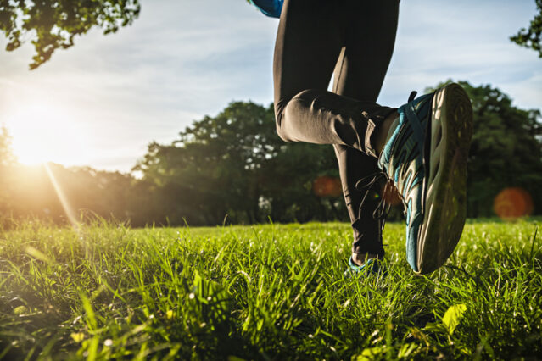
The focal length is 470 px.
**Do you think the shoe sole at x=446, y=177 or the surface at x=377, y=54 is closer to the camera?
(1) the surface at x=377, y=54
(2) the shoe sole at x=446, y=177**
(2)

**How much distance separates the camera from the blue running shoe at x=431, y=171?
(1) 66.8 cm
(2) 111.8 cm**
(1)

**What's the distance to the surface at x=297, y=112 from the camera position?
(1) 72.7 cm
(2) 41.6 cm**
(1)

**Along the viewing direction, how far away is the surface at x=325, y=46?
(1) 77.0 cm
(2) 41.9 cm
(3) 141.5 cm**
(1)

**What is the distance between the surface at x=413, y=171 and the blue running shoe at x=431, y=171, measured point to point?
(1) 1.4 cm
(2) 0.8 cm
(3) 4.5 cm
(4) 2.5 cm**
(4)

**Estimate the camera's range to the surface at x=413, y=171.
(1) 68.2 cm
(2) 104.4 cm**
(1)

